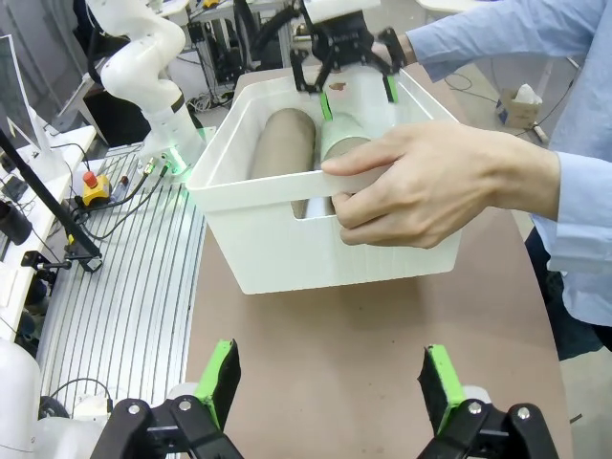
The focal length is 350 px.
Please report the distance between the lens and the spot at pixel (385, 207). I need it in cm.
It's 23 cm away.
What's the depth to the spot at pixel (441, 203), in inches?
The spot at pixel (441, 203) sits about 9 in away.
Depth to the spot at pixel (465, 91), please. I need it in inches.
I'd say 92 in.
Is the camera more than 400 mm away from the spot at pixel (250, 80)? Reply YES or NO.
YES
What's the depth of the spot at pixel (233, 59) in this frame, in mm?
2600 mm.
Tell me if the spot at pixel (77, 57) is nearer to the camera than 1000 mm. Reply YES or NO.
NO
